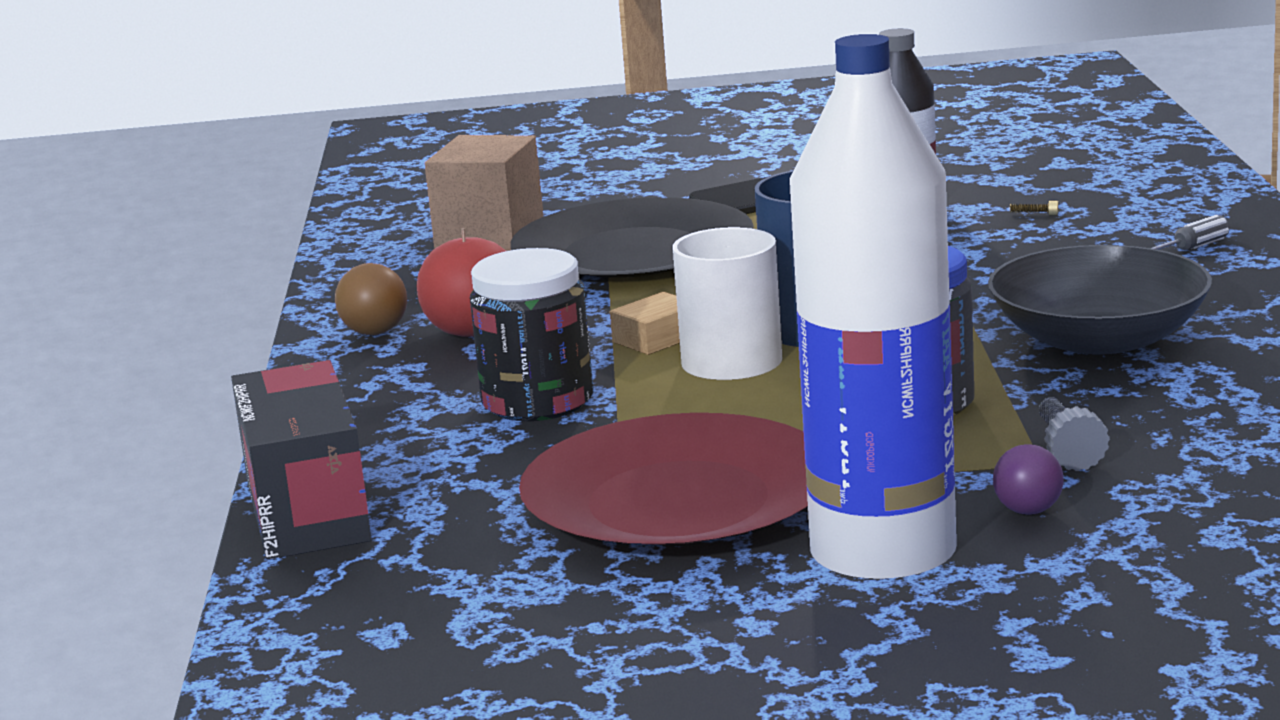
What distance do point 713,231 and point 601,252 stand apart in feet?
0.869

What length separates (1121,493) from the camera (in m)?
1.393

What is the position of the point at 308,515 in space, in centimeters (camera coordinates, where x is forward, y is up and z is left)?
(139.5, -9.7, 20.7)

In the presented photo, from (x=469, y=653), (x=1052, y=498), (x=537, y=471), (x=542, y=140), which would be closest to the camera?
(x=469, y=653)

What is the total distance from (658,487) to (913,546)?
0.670 ft

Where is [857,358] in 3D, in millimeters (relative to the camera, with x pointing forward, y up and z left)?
(1263, 1, -123)

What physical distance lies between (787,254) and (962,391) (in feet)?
0.647

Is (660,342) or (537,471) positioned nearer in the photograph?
(537,471)

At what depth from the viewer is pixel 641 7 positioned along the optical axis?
9.518ft

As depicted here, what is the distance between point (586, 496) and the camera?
1.437 m

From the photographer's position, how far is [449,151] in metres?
1.954

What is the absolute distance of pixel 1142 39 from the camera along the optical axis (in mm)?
6225

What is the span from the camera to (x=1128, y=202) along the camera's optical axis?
6.350 ft

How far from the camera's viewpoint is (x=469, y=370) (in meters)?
1.680

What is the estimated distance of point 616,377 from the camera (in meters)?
1.641

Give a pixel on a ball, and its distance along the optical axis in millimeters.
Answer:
(1028, 479), 1351 millimeters

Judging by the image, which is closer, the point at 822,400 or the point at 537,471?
the point at 822,400

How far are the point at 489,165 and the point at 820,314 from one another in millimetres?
702
